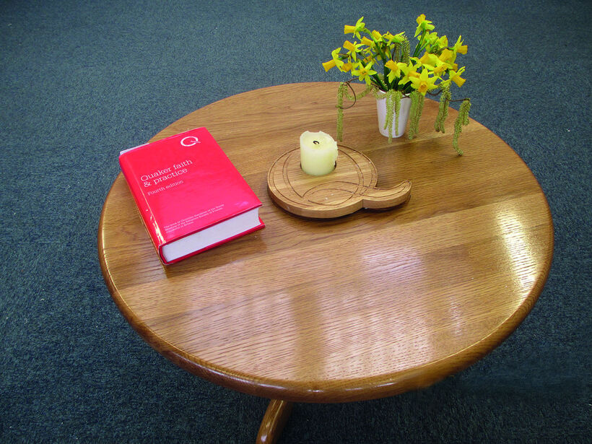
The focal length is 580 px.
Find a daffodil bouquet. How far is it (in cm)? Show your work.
Position in the image: (402, 73)
Edges: (331, 53), (470, 102)
Span in pixels = √((470 − 331)² + (102 − 53)²) = 147 px
Real span ≈ 21.1 cm
Depth = focal length × real span / span in pixels = 580 × 21.1 / 147 = 83.3 cm
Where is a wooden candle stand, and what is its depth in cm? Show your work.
Position in the image: (331, 187)
Edges: (267, 184), (410, 190)
Span in pixels = √((410 − 267)² + (190 − 184)²) = 143 px
Real span ≈ 20.0 cm
Depth = focal length × real span / span in pixels = 580 × 20.0 / 143 = 81.1 cm
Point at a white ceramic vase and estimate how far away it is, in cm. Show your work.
Position in the image: (401, 115)
Edges: (384, 92), (395, 136)
Span in pixels = √((395 − 384)² + (136 − 92)²) = 45 px
Real span ≈ 7.1 cm
Depth = focal length × real span / span in pixels = 580 × 7.1 / 45 = 91.5 cm
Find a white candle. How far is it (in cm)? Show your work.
Position in the image: (318, 153)
Edges: (315, 133), (320, 175)
Span in pixels = √((320 − 315)² + (175 − 133)²) = 42 px
Real span ≈ 5.9 cm
Depth = focal length × real span / span in pixels = 580 × 5.9 / 42 = 81.5 cm
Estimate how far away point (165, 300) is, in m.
0.70
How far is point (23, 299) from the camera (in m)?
1.14
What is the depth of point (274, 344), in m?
0.66
